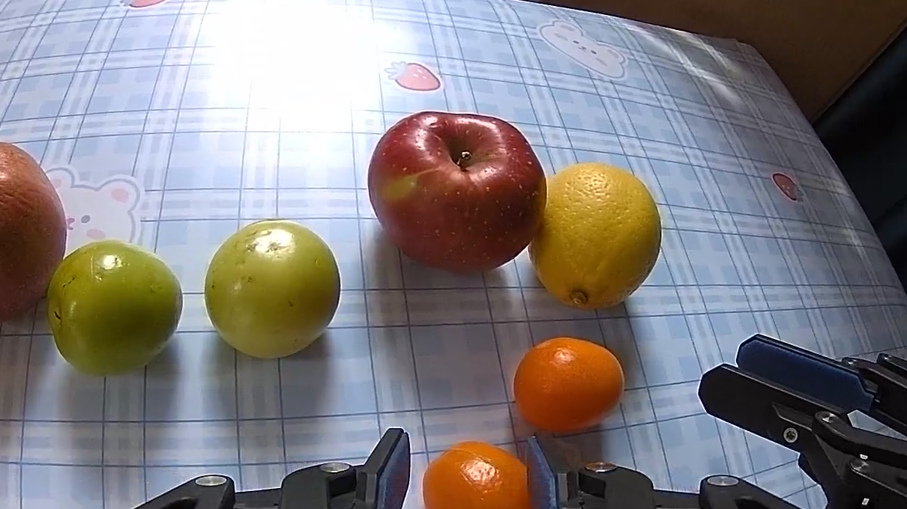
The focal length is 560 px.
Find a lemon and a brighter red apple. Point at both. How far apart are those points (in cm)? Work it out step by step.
Lemon: pixel (595, 247), depth ≈ 20.9 cm
Brighter red apple: pixel (458, 189), depth ≈ 18.8 cm
Gap in the image plane ≈ 5.4 cm
Depth gap = 20.9 - 18.8 = 2.1 cm
Distance = sqrt(gap in the image plane^2 + depth gap^2) = sqrt(5.4^2 + 2.1^2) = 5.8 cm
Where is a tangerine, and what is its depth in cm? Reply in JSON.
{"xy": [474, 490], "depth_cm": 16.1}
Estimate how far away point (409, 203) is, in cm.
19.4
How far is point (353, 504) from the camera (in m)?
0.10
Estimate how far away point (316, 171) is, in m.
0.24
